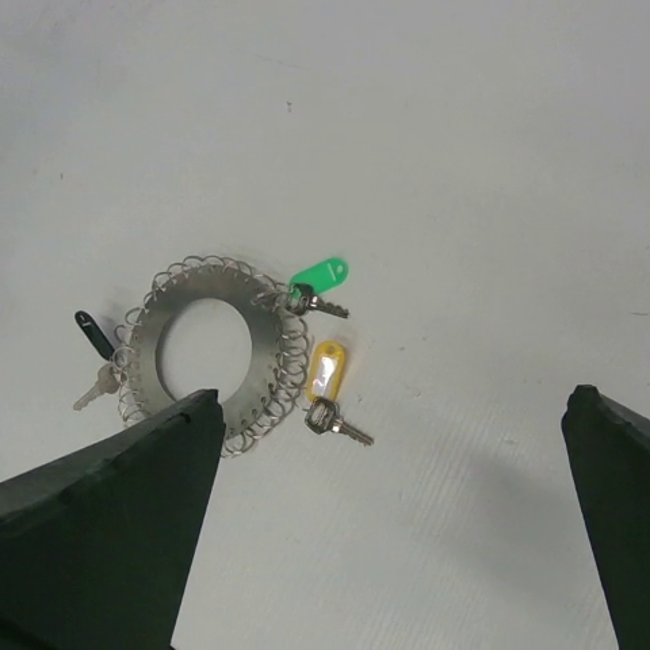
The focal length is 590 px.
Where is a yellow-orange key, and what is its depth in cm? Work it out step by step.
Position in the image: (327, 369)
Opposite edges: (320, 395), (333, 341)
Size in the image = √((333 - 320)² + (395 - 341)²) = 56 px
Actual size ≈ 4.0 cm
Depth = focal length · actual size / size in the image = 590 · 4.0 / 56 = 42.1 cm
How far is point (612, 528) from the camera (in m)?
0.118
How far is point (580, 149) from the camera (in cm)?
41.9
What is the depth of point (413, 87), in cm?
47.2
